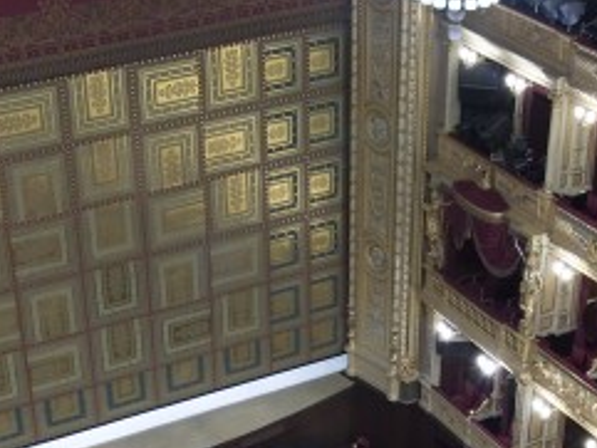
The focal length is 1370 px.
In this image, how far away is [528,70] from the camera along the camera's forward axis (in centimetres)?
1493

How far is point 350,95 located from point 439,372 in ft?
11.9

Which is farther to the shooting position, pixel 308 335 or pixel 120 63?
pixel 308 335

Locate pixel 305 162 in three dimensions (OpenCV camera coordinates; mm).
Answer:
(81, -698, 15831)

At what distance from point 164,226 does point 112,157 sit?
109 centimetres

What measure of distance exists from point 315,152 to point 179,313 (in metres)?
2.42

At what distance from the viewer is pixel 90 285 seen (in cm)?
1509

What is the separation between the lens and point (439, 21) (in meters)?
15.0

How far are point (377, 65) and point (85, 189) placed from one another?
3.49m

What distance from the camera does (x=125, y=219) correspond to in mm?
14993

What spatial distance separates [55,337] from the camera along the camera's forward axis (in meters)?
15.2

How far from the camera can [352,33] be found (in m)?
15.4

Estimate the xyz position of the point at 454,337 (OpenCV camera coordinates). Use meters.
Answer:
(1.89, 1.39, 16.64)

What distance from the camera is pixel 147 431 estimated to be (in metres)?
15.9

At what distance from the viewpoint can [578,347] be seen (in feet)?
50.8

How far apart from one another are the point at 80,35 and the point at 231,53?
5.80 ft

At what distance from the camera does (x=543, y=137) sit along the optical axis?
16.0m

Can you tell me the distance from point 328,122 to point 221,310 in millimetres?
2487

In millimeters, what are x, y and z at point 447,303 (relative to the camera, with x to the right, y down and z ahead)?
(1740, 937, 16126)
